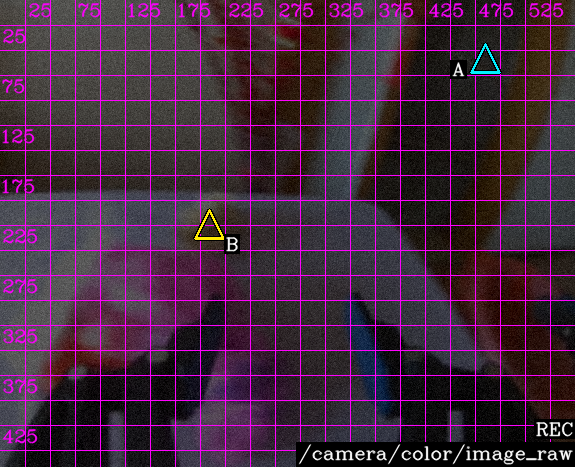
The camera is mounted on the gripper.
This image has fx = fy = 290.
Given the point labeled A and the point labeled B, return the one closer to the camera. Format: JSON {"value": "point labeled B"}
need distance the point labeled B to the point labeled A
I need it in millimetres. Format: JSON {"value_mm": 1599}
